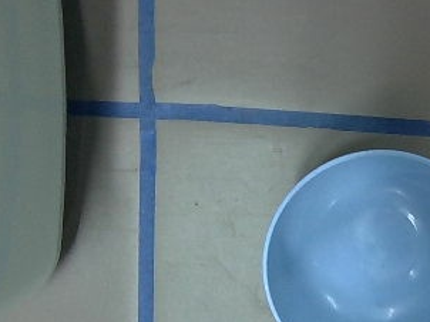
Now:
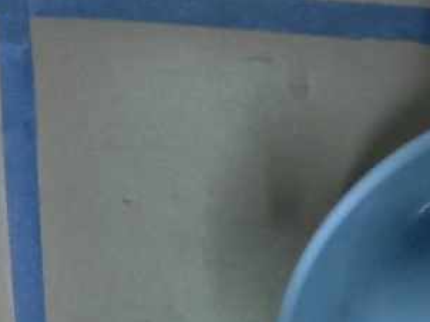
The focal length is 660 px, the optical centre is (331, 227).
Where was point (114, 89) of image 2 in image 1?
[192, 151]
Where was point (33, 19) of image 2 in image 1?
[157, 120]
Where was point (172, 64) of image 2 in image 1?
[219, 140]
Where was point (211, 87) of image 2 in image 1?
[237, 150]
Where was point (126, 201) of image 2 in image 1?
[196, 204]
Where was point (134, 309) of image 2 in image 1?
[198, 259]
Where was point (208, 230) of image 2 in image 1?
[235, 218]
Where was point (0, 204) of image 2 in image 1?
[136, 206]
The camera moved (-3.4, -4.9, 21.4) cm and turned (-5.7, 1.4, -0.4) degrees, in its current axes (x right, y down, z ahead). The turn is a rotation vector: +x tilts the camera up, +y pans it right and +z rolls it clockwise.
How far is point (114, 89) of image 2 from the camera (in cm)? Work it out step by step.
In image 1: (192, 151)
Lens distortion: small
With the camera's turn undone = (192, 151) rotated by (5.7, -1.4, 0.4) degrees = (173, 82)
Parallax in x = 173 − 114 = 59 px
Pixels from centre = 173 − 331 = -158 px
Depth = (focal length × move right − pixels from centre × move ahead) ÷ parallax = (660 × (-3.4) − (-158) × 21.4) ÷ 59 = (-2244 − (-3381.2)) ÷ 59 = 1137.2 ÷ 59 = 19.3 cm
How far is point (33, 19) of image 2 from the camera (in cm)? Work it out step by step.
In image 1: (157, 120)
Lens distortion: small
With the camera's turn undone = (157, 120) rotated by (5.7, -1.4, 0.4) degrees = (137, 49)
Parallax in x = 137 − 33 = 104 px
Pixels from centre = 137 − 331 = -194 px
Depth = (focal length × move right − pixels from centre × move ahead) ÷ parallax = (660 × (-3.4) − (-194) × 21.4) ÷ 104 = (-2244 − (-4151.6)) ÷ 104 = 1907.6 ÷ 104 = 18.3 cm
